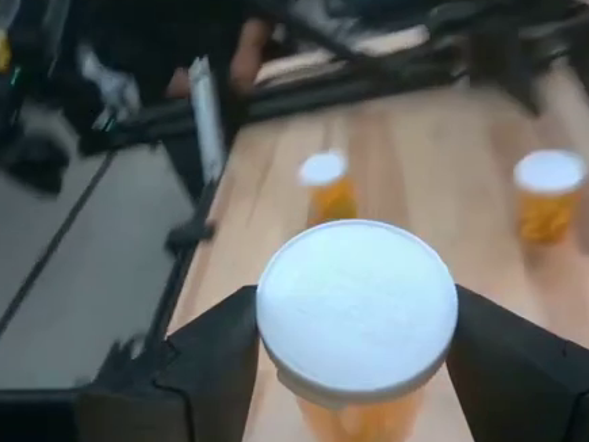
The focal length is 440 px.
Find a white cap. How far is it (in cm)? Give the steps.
Pixel: (358, 320)
Edges: (257, 324), (457, 296)
Span in pixels = sqrt((457 - 257)^2 + (324 - 296)^2) = 202 px
Physical span: about 4.3 cm
Distance from the camera = focal length * physical span / span in pixels = 440 * 4.3 / 202 = 9.4 cm
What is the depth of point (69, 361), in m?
1.451
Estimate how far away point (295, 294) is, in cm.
9.6
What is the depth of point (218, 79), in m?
0.587
